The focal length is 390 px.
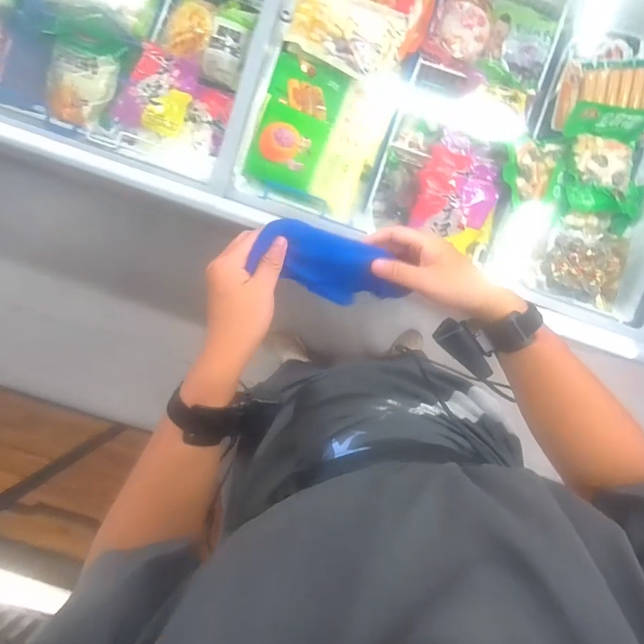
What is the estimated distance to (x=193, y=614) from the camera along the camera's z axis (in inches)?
8.96

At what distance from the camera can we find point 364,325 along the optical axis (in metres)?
1.583

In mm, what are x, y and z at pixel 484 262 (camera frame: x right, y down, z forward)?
(378, -140, 880)

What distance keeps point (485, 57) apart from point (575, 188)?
1.216 ft

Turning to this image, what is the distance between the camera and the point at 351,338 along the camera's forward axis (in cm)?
159.1

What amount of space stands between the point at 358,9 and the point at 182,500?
3.129 ft

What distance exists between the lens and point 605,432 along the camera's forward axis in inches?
14.02

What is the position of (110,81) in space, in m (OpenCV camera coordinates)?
(-0.503, -0.576, 0.927)

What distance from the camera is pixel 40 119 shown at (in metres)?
0.823

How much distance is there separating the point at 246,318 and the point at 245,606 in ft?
0.682

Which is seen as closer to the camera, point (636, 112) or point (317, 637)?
point (317, 637)

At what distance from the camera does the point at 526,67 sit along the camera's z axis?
86.5cm

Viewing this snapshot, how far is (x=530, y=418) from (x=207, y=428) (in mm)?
323

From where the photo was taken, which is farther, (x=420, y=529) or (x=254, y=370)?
(x=254, y=370)

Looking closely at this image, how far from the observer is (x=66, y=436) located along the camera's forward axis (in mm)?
1363

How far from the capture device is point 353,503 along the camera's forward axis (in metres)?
0.287

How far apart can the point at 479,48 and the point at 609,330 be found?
2.296 ft

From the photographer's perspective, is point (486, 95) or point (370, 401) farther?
point (486, 95)

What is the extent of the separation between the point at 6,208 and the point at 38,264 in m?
0.261

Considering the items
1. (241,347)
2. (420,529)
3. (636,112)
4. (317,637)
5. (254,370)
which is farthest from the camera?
(254,370)

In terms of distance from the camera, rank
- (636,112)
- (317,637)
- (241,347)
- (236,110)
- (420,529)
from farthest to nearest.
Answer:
1. (636,112)
2. (236,110)
3. (241,347)
4. (420,529)
5. (317,637)

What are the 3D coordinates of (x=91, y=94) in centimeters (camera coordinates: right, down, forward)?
(-54.8, -54.5, 92.9)

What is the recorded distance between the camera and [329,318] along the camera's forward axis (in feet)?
5.151
